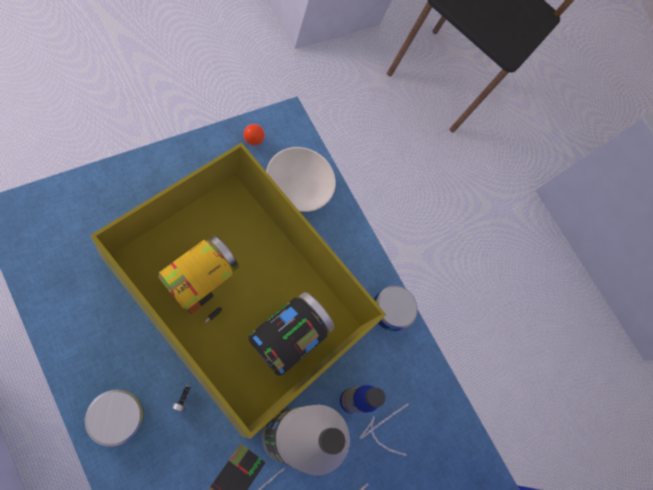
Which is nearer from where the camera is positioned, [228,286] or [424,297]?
[228,286]

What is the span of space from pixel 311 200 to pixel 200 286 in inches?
12.79

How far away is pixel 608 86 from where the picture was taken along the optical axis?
2665 mm

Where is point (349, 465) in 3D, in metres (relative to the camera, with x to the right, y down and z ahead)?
(0.041, 0.389, 0.907)

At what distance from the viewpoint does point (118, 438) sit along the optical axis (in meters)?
0.80

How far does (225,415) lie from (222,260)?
269mm

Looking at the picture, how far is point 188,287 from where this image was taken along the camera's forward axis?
31.92 inches

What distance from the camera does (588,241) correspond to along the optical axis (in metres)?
2.17

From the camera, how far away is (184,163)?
1.01 m

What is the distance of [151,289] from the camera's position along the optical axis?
0.92 metres

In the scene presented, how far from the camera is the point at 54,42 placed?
196.2cm

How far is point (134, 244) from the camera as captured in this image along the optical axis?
3.060 ft

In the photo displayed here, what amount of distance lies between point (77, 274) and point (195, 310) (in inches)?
8.39

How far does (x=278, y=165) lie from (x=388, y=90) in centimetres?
140.5

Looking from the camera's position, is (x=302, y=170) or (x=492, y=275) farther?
(x=492, y=275)

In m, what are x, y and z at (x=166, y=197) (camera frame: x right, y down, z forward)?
(-0.272, -0.081, 0.876)
